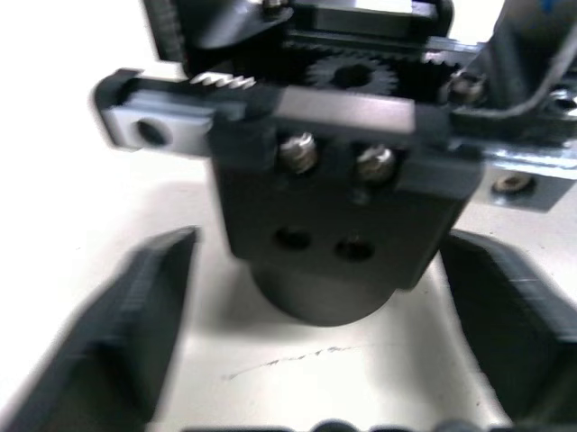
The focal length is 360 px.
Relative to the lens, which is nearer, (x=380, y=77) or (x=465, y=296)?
(x=380, y=77)

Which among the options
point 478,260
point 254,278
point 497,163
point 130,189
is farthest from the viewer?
point 130,189

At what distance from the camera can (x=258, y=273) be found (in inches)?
3.57

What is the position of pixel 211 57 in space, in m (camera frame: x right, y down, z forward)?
(-0.014, -0.028, 0.063)

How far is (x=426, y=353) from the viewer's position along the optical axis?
8.8 centimetres

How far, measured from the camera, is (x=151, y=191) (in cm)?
12.1

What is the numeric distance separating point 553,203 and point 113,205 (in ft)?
0.388

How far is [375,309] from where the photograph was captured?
0.093 meters

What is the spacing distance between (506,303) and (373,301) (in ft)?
0.094

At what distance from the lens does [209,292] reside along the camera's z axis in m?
0.098

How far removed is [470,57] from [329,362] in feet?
0.239

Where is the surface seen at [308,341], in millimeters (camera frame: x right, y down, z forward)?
(5, 33, 90)

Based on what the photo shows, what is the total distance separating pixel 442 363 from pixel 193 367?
2.40 inches

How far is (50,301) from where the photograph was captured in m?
0.096

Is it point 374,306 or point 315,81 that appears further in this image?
point 374,306

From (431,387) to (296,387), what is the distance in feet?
0.105

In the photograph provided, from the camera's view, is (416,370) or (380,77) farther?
(416,370)

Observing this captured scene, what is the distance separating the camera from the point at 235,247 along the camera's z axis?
0.217ft

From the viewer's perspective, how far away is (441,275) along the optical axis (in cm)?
10.0

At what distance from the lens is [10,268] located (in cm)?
10.3

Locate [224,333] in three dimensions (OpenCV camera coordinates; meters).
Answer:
(-0.017, 0.031, 0.091)

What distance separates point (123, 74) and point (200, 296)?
61 millimetres

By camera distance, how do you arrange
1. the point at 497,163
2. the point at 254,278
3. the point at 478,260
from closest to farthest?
the point at 497,163 < the point at 478,260 < the point at 254,278
